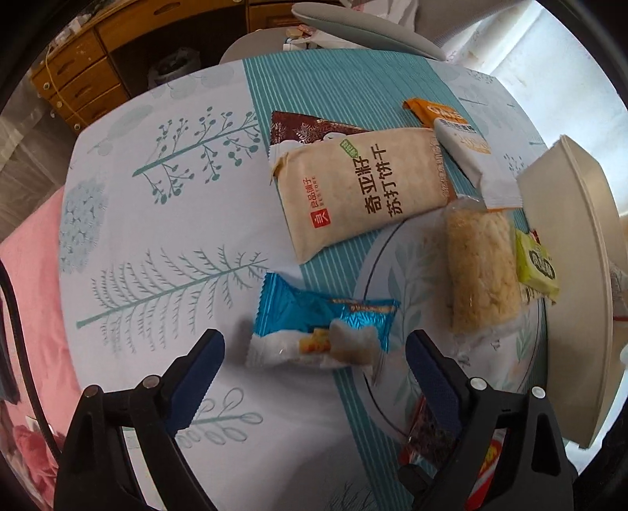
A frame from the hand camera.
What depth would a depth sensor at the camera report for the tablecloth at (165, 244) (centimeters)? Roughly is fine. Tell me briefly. The depth is 13cm.
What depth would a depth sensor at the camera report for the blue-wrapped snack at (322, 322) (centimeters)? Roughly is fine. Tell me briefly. The depth is 11cm.
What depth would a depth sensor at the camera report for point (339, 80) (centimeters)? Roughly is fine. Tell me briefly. The depth is 18cm.
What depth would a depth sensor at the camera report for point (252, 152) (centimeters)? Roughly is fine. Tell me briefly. The depth is 15cm.
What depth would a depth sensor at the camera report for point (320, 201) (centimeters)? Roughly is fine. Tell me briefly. The depth is 13cm.
